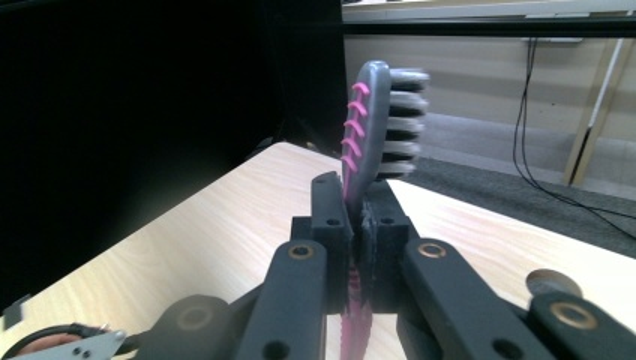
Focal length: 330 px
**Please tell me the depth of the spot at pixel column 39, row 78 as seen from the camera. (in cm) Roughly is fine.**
80 centimetres

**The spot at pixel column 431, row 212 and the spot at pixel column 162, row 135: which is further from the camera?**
The spot at pixel column 162, row 135

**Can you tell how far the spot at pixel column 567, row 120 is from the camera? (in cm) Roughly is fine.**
122 centimetres

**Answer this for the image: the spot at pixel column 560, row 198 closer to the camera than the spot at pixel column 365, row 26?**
No

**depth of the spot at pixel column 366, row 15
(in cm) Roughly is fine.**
142 centimetres

